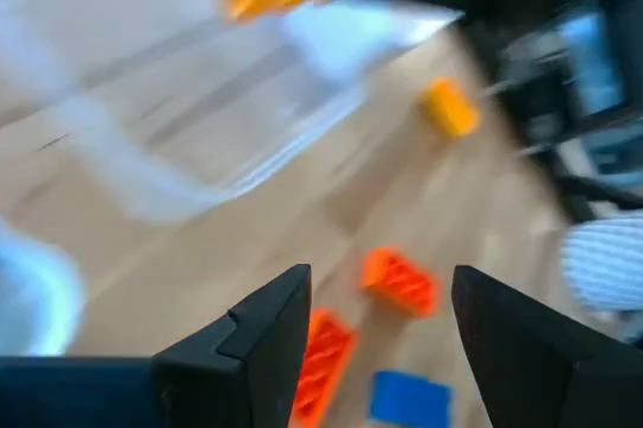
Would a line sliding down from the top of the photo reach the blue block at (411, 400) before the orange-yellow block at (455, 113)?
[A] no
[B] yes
[A] no

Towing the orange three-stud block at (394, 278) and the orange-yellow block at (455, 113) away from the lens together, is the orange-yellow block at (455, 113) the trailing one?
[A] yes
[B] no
[B] no

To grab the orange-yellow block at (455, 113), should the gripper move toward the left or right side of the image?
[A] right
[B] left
[A] right

